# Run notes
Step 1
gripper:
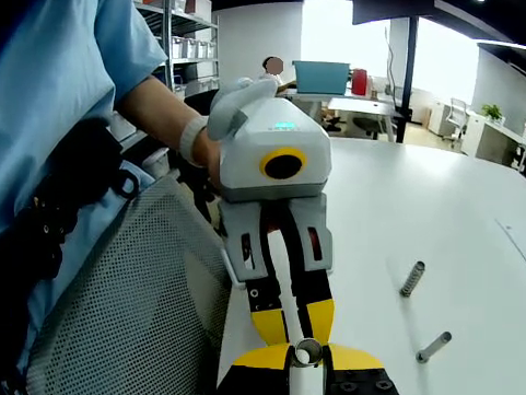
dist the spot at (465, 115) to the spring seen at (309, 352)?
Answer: 4.22 m
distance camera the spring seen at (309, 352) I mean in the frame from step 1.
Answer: 0.10 m
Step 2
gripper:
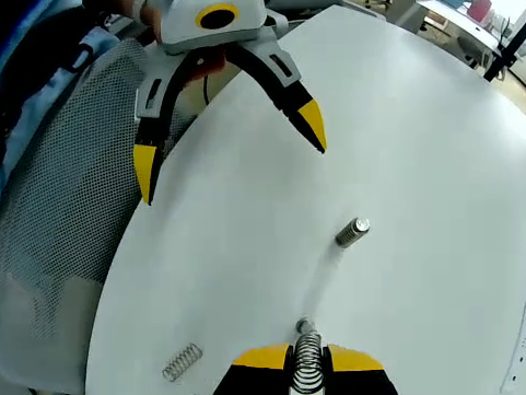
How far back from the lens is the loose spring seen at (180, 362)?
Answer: 0.17 m
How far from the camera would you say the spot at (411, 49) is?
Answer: 0.38 m
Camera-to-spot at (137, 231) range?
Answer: 0.24 m
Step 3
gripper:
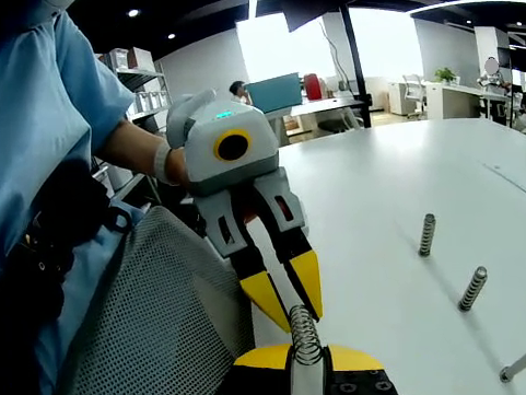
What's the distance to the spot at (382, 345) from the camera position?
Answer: 0.16 m
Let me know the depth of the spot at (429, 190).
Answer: 0.34 m
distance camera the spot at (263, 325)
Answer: 0.23 m
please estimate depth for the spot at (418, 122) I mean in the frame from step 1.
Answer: 3.63 m
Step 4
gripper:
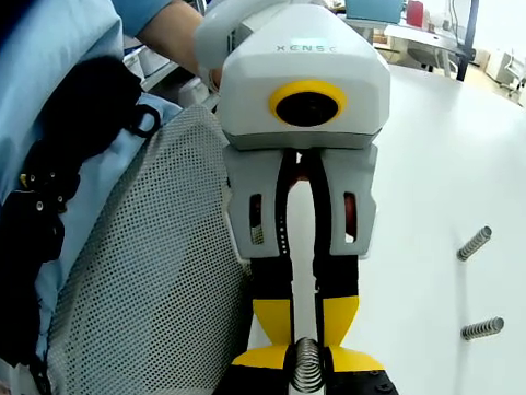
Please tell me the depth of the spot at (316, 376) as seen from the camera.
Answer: 0.08 m
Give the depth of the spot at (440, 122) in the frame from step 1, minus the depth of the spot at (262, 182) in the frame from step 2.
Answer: 2.85 m
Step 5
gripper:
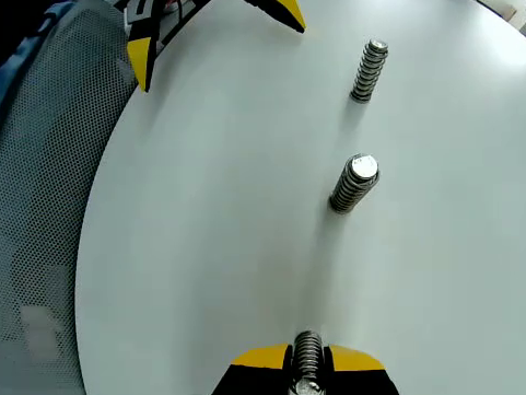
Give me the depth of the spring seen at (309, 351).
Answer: 0.09 m
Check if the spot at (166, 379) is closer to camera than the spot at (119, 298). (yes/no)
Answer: yes
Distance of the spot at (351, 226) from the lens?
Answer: 0.14 m
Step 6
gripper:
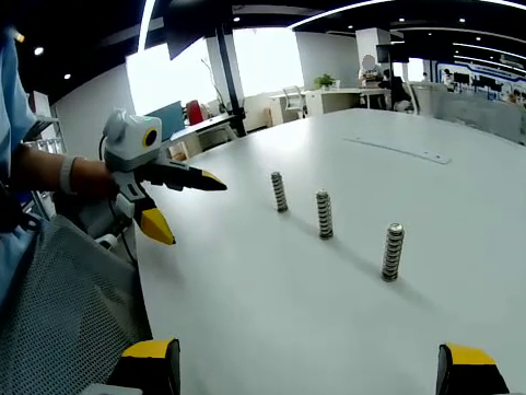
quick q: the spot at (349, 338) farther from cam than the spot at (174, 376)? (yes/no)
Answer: yes
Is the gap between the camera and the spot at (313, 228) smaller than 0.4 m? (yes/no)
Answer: yes
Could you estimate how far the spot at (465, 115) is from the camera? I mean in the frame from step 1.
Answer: 2.50 m
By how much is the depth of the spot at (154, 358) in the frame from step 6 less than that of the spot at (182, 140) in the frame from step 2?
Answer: 0.22 m
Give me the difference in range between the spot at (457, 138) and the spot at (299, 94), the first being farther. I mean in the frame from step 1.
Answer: 0.69 m
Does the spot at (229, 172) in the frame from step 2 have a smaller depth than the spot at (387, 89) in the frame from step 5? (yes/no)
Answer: no
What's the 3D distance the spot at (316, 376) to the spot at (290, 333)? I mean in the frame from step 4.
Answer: 0.03 m
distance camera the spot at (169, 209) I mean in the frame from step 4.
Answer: 0.21 m
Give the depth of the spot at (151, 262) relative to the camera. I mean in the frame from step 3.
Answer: 0.23 m
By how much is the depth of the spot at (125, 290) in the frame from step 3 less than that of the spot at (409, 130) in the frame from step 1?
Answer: 3.33 m
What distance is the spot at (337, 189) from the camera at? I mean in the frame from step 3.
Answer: 0.44 m
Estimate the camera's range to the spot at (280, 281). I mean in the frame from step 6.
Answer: 0.22 m
